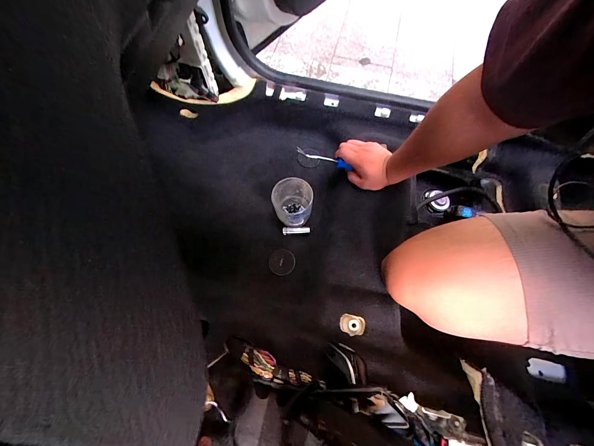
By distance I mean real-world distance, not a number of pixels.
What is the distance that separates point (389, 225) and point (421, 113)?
0.33m

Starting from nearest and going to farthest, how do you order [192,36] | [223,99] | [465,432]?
[465,432] < [192,36] < [223,99]

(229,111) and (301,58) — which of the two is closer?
(229,111)

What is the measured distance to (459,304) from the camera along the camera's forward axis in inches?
15.81

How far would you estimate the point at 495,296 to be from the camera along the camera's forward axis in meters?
0.37

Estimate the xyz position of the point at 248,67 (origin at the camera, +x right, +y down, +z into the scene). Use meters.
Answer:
(-0.128, -0.414, 0.677)

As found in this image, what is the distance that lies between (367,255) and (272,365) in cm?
28.5

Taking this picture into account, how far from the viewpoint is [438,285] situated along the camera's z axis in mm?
409

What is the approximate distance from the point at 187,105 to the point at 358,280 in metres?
0.60

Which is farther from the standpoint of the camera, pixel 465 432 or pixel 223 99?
pixel 223 99

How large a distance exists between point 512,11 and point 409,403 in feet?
1.74

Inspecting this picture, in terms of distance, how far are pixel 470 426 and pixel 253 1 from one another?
1047 mm

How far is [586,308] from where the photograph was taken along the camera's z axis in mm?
341

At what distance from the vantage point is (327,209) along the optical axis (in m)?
0.62

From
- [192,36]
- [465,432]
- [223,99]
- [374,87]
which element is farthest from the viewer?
[374,87]

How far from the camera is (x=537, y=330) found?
367 millimetres

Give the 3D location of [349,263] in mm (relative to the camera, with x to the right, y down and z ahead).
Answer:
(111, 86, 537)

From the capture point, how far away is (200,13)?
52.4 centimetres

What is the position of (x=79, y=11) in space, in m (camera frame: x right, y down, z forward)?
(-0.441, -0.428, 0.513)

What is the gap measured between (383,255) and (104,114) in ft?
2.40

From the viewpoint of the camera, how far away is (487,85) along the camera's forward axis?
0.995ft

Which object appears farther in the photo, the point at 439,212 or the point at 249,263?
the point at 439,212

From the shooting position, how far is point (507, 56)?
0.28 m
